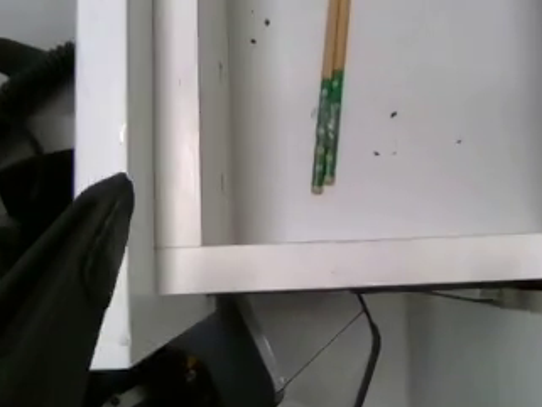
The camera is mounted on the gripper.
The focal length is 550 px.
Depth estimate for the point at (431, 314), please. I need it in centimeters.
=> 52.9 centimetres
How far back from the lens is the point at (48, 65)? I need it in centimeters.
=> 52.7 centimetres
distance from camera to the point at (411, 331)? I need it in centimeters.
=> 61.9 centimetres
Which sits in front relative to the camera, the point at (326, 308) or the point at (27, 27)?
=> the point at (326, 308)
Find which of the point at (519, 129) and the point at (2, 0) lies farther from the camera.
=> the point at (2, 0)
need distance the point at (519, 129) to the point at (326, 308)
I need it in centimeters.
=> 22.1 centimetres
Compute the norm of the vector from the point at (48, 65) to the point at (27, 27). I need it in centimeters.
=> 33.5 centimetres
